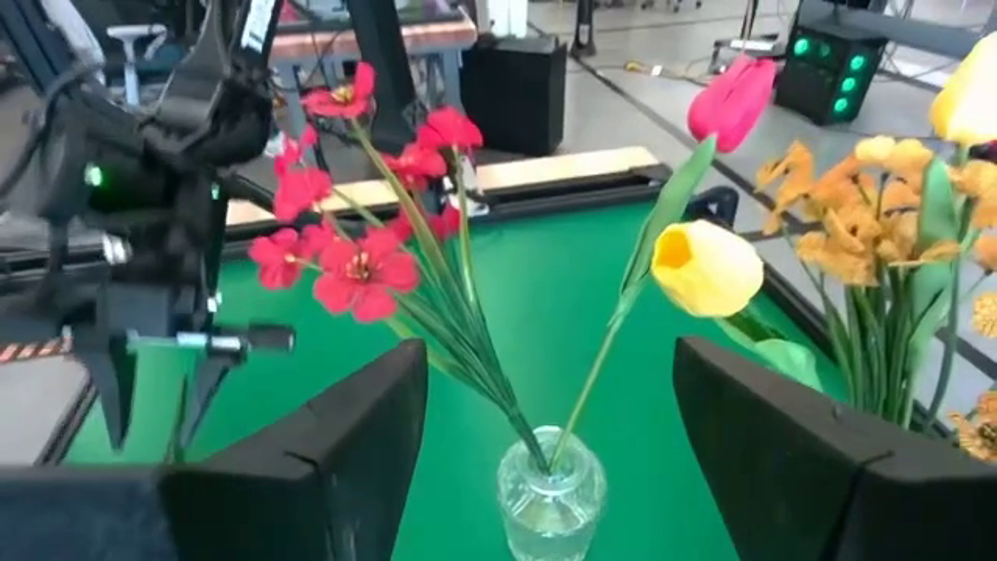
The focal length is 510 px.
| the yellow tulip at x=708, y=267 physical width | 0.040 m |
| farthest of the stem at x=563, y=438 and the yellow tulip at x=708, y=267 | The stem |
